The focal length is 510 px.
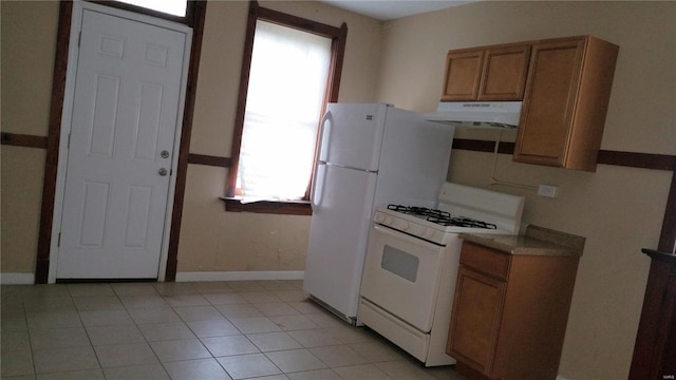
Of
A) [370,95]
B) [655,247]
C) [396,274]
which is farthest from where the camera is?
[370,95]

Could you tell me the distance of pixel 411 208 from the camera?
12.2 feet

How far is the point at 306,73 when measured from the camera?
15.7 ft

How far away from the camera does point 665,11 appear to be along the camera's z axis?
282cm

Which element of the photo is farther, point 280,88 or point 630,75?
point 280,88

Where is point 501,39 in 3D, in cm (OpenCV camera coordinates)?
(124, -114, 384)

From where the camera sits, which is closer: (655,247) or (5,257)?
(655,247)

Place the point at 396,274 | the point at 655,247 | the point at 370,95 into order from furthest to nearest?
the point at 370,95, the point at 396,274, the point at 655,247

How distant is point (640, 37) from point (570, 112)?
0.60 m

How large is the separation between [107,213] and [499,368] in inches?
121

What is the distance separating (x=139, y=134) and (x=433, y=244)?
2.48m

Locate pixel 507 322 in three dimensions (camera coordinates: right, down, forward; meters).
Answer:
(0.97, 0.76, 2.89)

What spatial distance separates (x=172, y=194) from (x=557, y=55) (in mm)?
3074

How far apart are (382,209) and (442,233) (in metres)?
0.63

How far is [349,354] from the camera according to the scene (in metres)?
3.29

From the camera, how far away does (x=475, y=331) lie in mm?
3016

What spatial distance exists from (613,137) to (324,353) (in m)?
2.21

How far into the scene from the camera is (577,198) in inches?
124

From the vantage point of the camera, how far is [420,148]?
12.7 feet

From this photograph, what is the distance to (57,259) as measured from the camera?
3.86 metres

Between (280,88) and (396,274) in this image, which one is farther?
(280,88)

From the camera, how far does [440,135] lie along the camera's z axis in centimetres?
398

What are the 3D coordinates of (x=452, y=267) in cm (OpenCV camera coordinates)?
(73, 49, 322)
